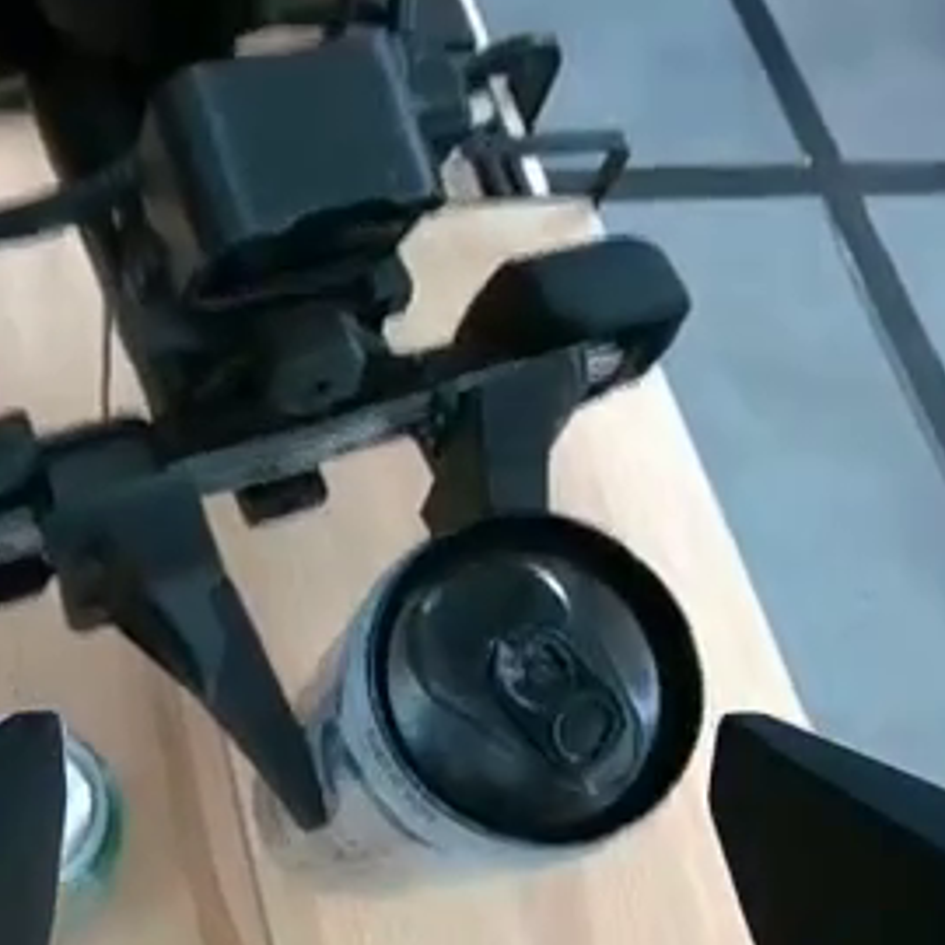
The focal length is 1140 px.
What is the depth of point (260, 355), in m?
0.243
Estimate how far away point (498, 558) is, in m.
0.182
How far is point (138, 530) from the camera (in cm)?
22.7
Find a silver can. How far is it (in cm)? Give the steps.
Position in the image: (502, 694)
Edge pixels: (448, 535), (496, 868)
Span in the image = √((496 − 448)² + (868 − 535)²) = 336 px
Actual span ≈ 5.2 cm
Distance = focal length × actual span ÷ span in the image = 1140 × 5.2 ÷ 336 = 17.6 cm
